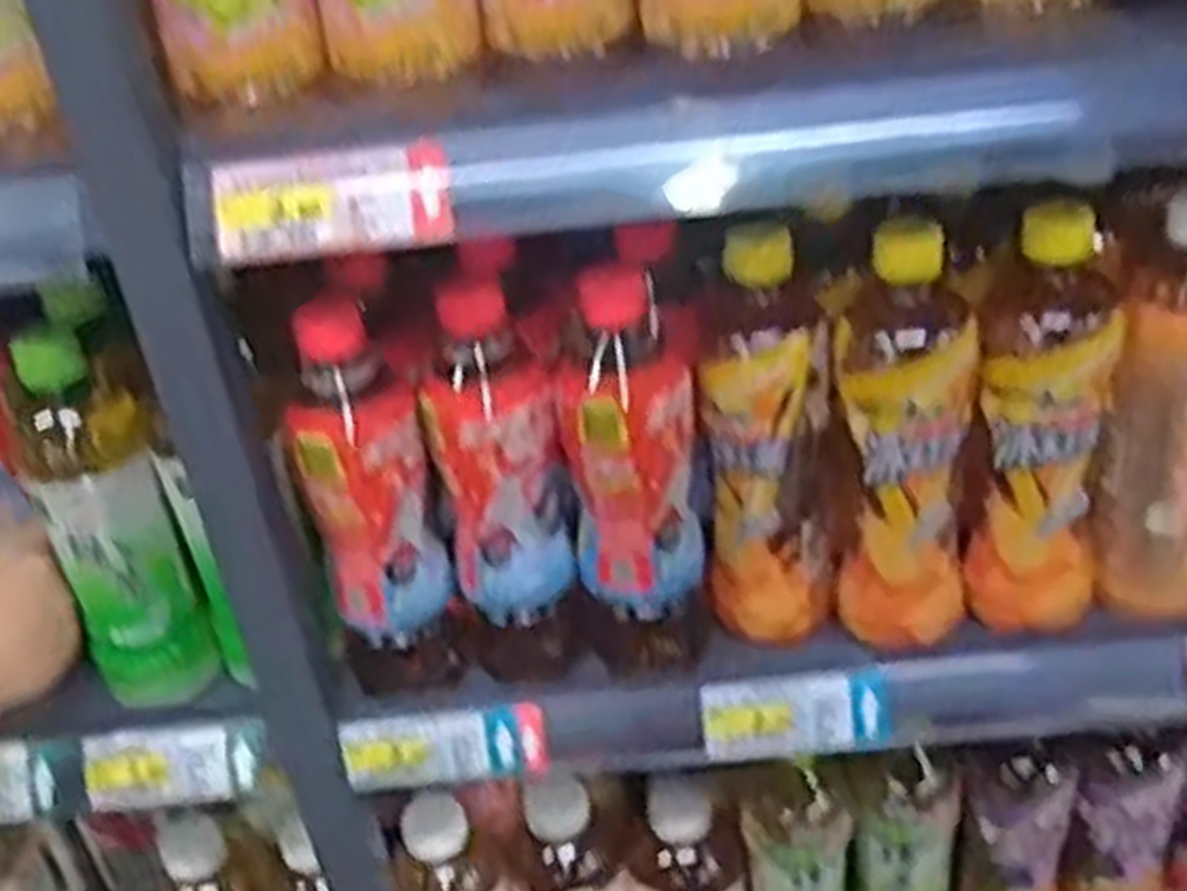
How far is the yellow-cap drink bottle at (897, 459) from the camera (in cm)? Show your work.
Endpoints: (903, 212), (903, 652)
Physical size: about 21.3 cm
Size in pixels = 652 - 212 = 440 px
Focal length: about 1350 px
Depth = focal length * physical size / size in pixels = 1350 * 21.3 / 440 = 65.4 cm
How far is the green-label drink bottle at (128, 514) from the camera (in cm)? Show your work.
Endpoints: (41, 322), (172, 706)
Physical size: about 20.9 cm
Size in pixels = sqrt((172 - 41)^2 + (706 - 322)^2) = 406 px
Depth = focal length * physical size / size in pixels = 1350 * 20.9 / 406 = 69.5 cm
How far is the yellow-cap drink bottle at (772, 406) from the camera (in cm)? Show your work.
Endpoints: (764, 220), (764, 645)
Physical size: about 21.2 cm
Size in pixels = 645 - 220 = 425 px
Depth = focal length * physical size / size in pixels = 1350 * 21.2 / 425 = 67.3 cm
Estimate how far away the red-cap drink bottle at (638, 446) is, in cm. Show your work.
Endpoints: (615, 261), (654, 628)
Physical size: about 17.7 cm
Size in pixels = sqrt((654 - 615)^2 + (628 - 261)^2) = 369 px
Depth = focal length * physical size / size in pixels = 1350 * 17.7 / 369 = 64.8 cm
